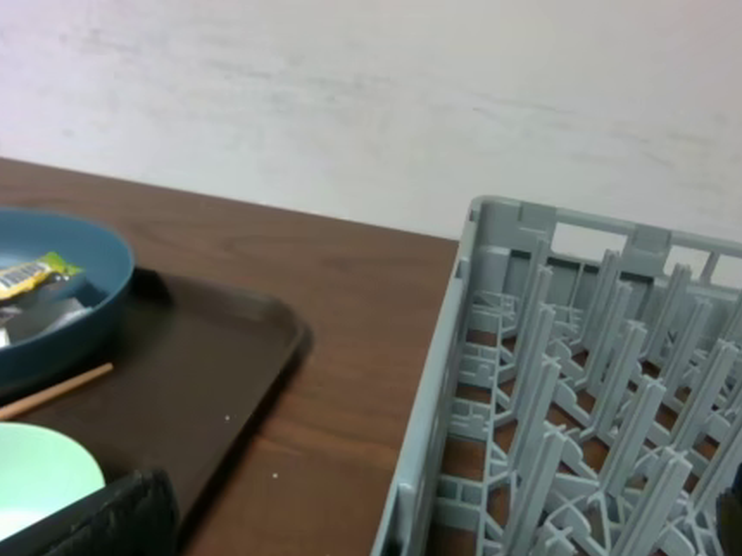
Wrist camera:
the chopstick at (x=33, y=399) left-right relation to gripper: Left.
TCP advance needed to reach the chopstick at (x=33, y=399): 192 millimeters.
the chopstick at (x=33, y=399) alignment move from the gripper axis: Left 233 millimeters and down 107 millimeters.
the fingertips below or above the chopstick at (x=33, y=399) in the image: Below.
